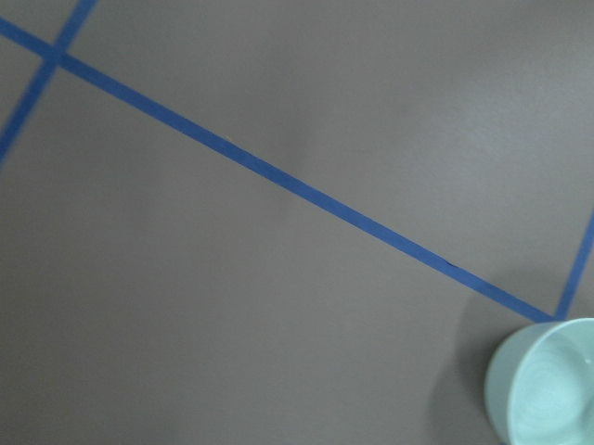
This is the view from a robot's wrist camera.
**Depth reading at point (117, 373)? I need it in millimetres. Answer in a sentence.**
It's about 278 mm away.

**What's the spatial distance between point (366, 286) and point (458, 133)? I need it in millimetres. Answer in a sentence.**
It's about 132 mm.

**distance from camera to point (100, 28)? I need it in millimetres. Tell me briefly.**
Approximately 285 mm.

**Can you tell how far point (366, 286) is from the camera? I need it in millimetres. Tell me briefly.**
Around 303 mm.

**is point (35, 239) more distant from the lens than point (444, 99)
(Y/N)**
N.

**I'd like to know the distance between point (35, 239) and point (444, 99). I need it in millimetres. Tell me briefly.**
approx 297 mm

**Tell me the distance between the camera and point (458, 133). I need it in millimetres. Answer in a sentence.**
I'd estimate 318 mm.

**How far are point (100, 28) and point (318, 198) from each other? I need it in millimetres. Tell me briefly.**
About 185 mm, straight-line.

